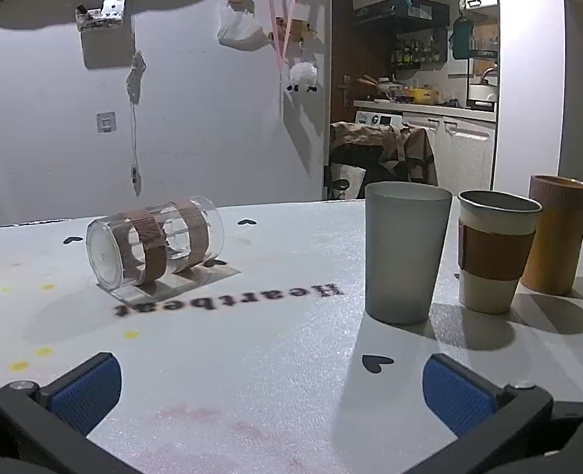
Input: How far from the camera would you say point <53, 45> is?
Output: 108.2 centimeters
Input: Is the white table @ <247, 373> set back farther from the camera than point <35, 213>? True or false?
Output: false
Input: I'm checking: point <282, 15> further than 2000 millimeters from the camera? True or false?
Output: false
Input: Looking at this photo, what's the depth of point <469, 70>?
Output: 226.9 centimeters
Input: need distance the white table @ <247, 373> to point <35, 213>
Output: 115.5 centimeters
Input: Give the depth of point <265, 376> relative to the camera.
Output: 31.2 centimeters
